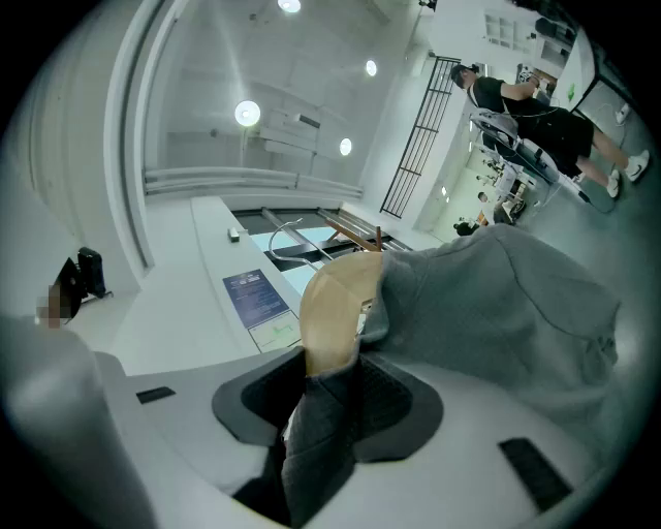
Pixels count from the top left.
How far does the camera sit from point x=343, y=189? No need to be exact. Tell me briefly.
=> Looking through the camera, point x=343, y=189 is about 4.0 metres away.
At what distance from the camera does point x=213, y=194 appear? No need to be exact. Tell me briefly.
=> Looking through the camera, point x=213, y=194 is about 2.0 metres away.
Which is nearest the camera out of point x=323, y=142 and point x=345, y=205? Tell me briefly.
=> In the comparison between point x=323, y=142 and point x=345, y=205, the closer to the camera is point x=323, y=142.
